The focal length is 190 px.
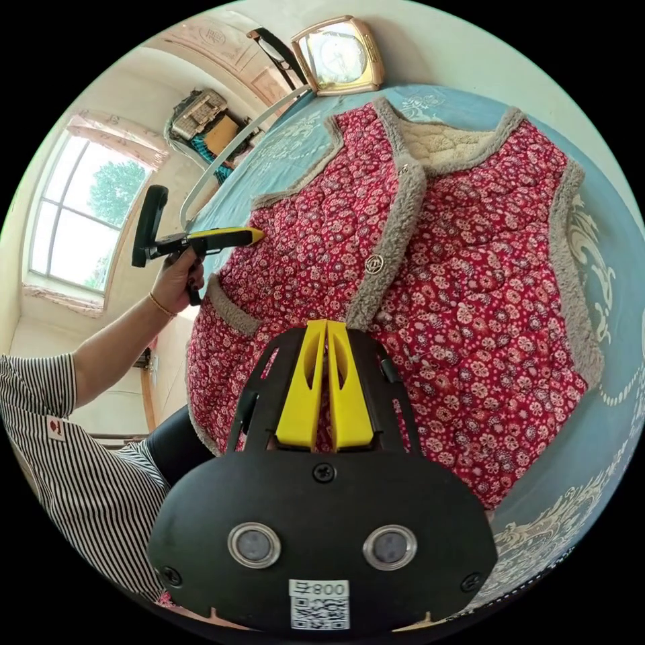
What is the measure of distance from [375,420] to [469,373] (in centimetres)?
10.6

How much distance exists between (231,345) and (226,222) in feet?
1.227

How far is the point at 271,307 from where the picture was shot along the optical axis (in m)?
0.227

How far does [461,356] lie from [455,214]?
13.4 cm

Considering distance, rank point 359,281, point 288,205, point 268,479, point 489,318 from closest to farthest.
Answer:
point 268,479 → point 489,318 → point 359,281 → point 288,205

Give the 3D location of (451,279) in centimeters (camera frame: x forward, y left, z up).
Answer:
(13.7, -10.7, 4.3)

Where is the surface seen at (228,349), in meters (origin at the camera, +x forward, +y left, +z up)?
(0.233, 0.132, -0.027)

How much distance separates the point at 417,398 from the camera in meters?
0.134

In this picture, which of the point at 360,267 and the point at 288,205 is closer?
the point at 360,267

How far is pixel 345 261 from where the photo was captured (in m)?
0.183

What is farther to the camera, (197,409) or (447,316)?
(197,409)

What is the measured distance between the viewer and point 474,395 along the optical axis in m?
0.112

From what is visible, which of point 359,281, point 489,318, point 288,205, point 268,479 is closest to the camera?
point 268,479

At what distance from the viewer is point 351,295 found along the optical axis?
0.175m

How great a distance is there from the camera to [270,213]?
265 mm

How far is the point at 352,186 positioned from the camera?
0.660 feet

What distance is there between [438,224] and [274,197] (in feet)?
0.860

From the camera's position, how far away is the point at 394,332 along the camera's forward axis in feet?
0.515

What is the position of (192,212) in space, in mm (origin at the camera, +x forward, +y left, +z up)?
(1843, 1780, 1545)

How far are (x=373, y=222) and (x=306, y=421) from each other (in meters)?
0.184

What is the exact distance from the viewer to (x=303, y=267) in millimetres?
210

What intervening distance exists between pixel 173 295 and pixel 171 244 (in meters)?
0.074

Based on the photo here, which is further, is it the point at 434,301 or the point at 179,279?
the point at 179,279
